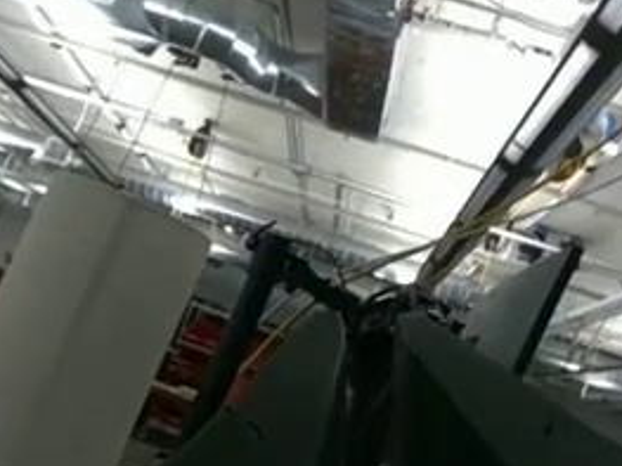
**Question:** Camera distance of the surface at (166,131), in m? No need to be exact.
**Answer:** Depth: 4.82 m.

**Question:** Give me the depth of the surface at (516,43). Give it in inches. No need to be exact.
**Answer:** 121 in.

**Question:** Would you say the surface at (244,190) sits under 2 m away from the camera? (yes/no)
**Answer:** no

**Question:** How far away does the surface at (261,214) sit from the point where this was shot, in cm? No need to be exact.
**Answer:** 508 cm.

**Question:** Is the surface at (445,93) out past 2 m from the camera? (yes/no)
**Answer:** yes

